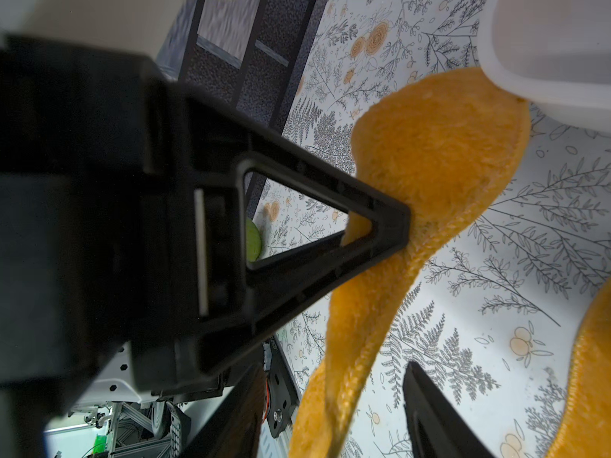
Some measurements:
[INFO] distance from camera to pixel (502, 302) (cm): 16
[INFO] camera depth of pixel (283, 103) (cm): 56
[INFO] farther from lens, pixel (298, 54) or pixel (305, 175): pixel (298, 54)
